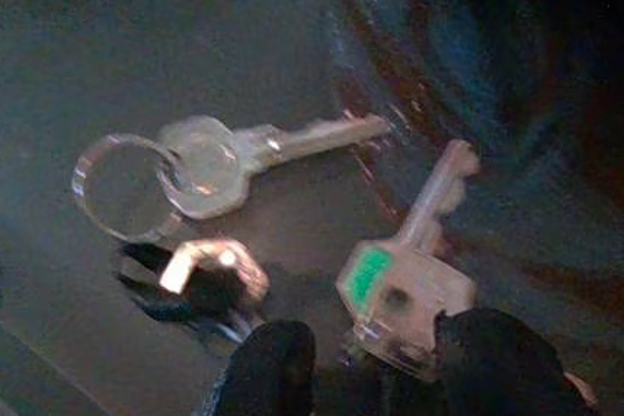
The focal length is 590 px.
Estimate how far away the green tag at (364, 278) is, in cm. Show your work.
Real size ≈ 1.3 cm
Opposite edges: (353, 300), (381, 249)
Size in pixels = √((381 − 353)² + (300 − 249)²) = 58 px
Distance from the camera = focal length × real size ÷ size in pixels = 590 × 1.3 ÷ 58 = 13.2 cm
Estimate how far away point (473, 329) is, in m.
0.091
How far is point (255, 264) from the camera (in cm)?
13.4
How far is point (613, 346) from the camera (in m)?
0.133
